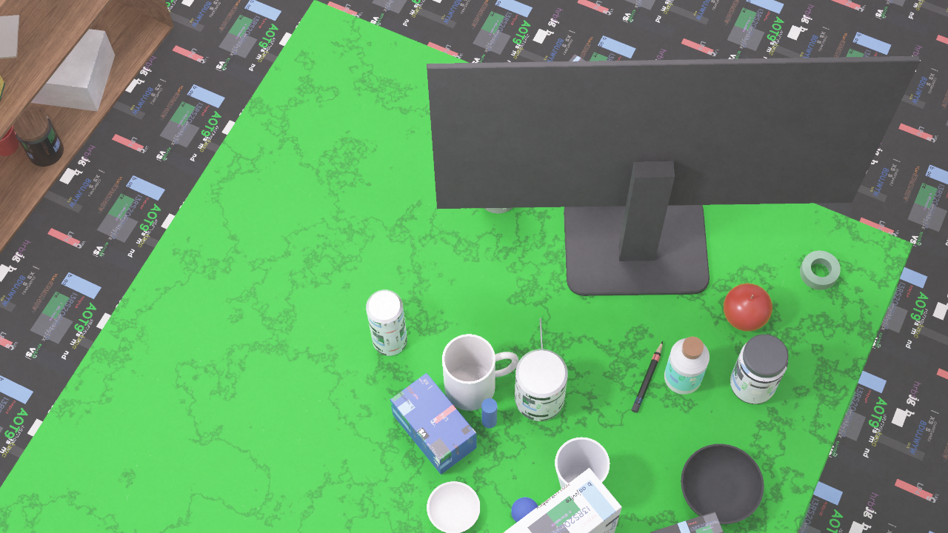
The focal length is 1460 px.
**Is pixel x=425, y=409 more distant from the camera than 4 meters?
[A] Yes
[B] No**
[B]

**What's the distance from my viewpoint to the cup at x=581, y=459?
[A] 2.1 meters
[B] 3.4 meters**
[A]

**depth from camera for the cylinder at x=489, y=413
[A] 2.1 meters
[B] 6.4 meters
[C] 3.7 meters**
[A]

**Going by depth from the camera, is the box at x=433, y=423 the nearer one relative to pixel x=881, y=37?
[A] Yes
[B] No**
[A]

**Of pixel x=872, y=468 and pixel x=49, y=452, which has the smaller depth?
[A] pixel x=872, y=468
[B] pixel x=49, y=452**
[B]

